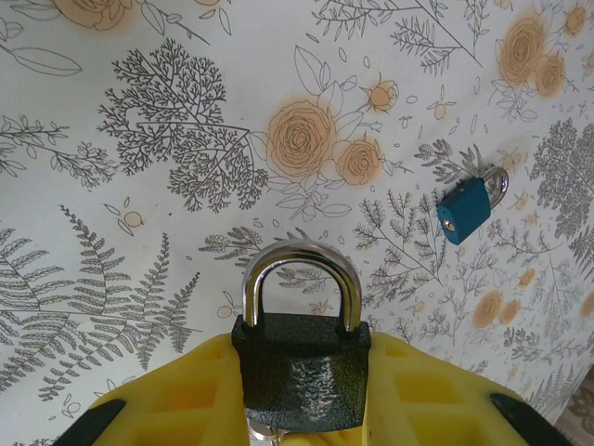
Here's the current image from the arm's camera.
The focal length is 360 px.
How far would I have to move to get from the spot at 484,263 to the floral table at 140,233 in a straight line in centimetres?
Approx. 27.3 cm
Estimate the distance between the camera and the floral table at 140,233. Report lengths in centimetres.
Approx. 16.8 cm
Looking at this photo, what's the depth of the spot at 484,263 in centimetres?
Approx. 30.8 cm
